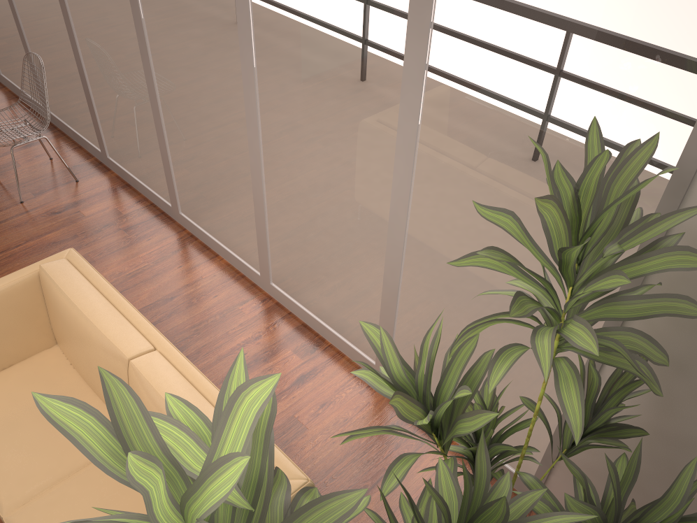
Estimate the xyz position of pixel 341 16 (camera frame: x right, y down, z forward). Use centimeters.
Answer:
(-3, -93, 247)

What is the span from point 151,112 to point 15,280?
5.35 ft

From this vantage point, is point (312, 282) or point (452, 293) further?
point (312, 282)

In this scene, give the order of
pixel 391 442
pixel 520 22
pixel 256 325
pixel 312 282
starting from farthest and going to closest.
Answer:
pixel 256 325 > pixel 312 282 > pixel 391 442 > pixel 520 22

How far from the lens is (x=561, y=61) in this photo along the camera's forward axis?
1888 millimetres

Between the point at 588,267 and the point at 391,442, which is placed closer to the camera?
the point at 588,267

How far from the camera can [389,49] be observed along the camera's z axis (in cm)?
236

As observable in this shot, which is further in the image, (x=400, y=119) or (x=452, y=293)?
(x=452, y=293)

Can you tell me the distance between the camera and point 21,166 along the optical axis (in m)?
5.08

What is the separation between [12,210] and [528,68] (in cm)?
402

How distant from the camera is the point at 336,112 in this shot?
2.73 meters

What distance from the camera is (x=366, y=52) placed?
96.6 inches

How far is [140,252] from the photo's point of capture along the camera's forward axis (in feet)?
14.0

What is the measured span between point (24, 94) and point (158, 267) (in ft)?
9.28

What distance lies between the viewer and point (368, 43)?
2.42m

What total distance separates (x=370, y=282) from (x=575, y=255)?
1.70 metres

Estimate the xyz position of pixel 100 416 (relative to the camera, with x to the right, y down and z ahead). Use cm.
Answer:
(-39, 24, 95)

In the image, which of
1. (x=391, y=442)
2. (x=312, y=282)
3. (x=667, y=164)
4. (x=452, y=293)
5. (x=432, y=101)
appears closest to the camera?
(x=667, y=164)

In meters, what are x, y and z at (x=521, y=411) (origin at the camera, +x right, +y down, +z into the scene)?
(0.76, 0.66, 2.67)

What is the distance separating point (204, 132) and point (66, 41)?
1.70 m

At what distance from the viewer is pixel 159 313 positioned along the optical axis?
382cm

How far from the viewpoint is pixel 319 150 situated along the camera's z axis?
293 centimetres

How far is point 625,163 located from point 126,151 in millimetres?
3939
